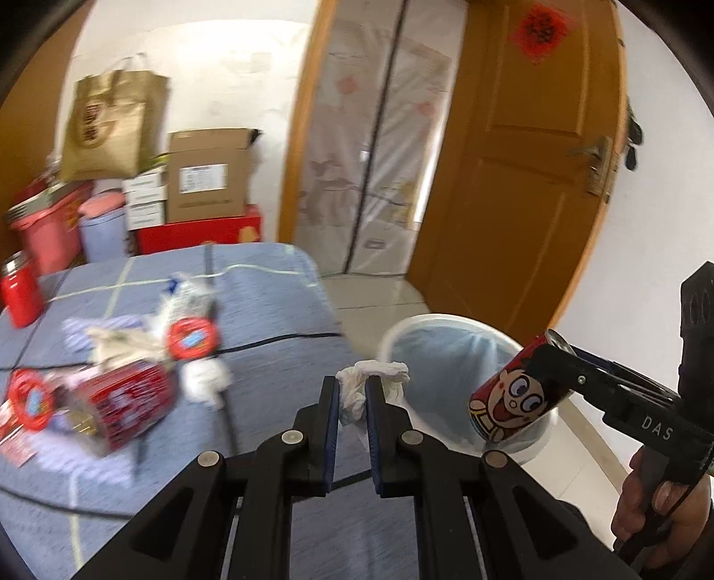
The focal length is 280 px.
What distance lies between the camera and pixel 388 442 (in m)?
0.080

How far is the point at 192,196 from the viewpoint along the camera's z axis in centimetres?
62.7

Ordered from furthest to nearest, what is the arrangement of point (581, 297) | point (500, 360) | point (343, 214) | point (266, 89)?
point (343, 214)
point (581, 297)
point (266, 89)
point (500, 360)

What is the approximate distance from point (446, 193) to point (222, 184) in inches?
42.10

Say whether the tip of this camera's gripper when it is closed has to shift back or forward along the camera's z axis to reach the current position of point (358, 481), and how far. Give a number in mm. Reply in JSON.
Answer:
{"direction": "forward", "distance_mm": 43}

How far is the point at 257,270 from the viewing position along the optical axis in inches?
15.80

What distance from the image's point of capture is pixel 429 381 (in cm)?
40.4

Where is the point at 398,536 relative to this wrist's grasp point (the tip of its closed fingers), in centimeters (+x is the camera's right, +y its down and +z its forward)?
(3.1, 12.0, 1.0)

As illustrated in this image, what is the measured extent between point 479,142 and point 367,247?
33.12 inches

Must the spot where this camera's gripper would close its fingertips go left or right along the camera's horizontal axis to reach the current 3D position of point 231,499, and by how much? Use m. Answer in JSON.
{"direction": "left", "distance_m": 0.037}

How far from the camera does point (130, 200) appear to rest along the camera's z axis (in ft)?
1.733

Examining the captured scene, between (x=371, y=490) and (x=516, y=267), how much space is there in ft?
2.846

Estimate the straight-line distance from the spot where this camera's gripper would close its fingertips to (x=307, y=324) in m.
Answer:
0.199

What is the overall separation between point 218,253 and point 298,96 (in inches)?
26.51

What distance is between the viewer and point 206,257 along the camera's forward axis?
0.415 metres

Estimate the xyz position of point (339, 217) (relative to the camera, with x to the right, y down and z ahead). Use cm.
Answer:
(-7.4, -48.2, 133.8)

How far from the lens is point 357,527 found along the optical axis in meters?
0.143

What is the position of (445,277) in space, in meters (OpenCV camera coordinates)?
(0.446, -0.170, 1.287)

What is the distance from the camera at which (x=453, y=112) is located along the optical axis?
109.2cm

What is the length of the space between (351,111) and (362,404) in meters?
1.320

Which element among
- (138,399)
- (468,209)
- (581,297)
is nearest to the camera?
(138,399)

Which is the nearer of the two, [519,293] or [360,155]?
[519,293]

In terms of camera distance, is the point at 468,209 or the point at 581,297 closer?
the point at 581,297

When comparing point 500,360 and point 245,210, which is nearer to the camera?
point 500,360

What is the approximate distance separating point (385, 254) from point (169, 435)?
1520 millimetres

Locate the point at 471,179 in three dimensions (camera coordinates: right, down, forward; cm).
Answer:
(52.7, -59.7, 104.9)

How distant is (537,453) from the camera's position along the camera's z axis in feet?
0.676
